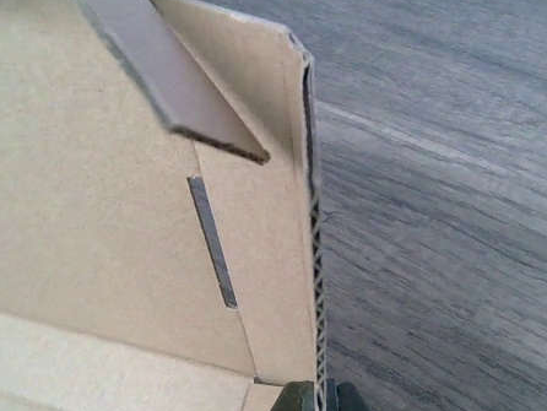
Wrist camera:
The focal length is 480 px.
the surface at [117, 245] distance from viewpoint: 134 millimeters
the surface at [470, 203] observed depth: 195 millimeters
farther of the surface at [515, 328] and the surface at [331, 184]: The surface at [331, 184]
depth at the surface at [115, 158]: 113 millimeters
